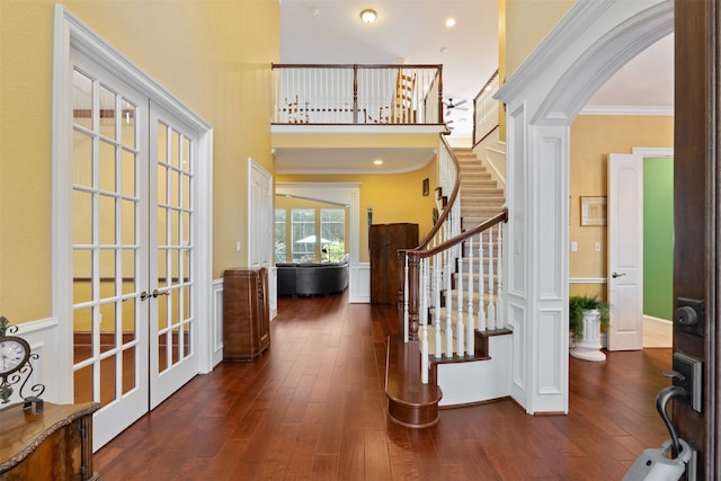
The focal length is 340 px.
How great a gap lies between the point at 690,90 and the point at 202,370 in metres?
3.72

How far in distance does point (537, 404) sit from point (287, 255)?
8708mm

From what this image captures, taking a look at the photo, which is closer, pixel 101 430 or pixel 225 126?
pixel 101 430

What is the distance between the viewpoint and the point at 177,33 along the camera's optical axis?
279 cm

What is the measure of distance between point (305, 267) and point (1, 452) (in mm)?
6709

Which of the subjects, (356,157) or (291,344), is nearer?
(291,344)

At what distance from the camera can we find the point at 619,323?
4.16 meters

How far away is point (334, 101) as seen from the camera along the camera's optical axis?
6133 mm

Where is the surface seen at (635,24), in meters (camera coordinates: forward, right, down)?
(1.67, 1.34, -1.05)

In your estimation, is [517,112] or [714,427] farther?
[517,112]

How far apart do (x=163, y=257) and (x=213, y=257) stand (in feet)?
2.24

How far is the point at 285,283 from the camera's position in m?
7.73

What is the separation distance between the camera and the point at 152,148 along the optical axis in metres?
2.61

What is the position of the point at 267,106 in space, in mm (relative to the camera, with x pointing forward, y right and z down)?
(5445, -1476, -2129)

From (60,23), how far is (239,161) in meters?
2.47

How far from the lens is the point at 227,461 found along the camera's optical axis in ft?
6.50

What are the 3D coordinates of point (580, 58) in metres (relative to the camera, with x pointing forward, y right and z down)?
(2.02, 1.30, -1.08)

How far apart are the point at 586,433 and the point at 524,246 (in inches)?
51.7

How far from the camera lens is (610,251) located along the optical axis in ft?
13.7

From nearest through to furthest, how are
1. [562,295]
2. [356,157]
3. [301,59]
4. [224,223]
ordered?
[562,295] → [224,223] → [356,157] → [301,59]

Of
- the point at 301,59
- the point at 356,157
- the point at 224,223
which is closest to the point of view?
the point at 224,223

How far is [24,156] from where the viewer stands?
1.53 metres

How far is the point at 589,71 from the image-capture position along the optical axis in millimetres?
2098
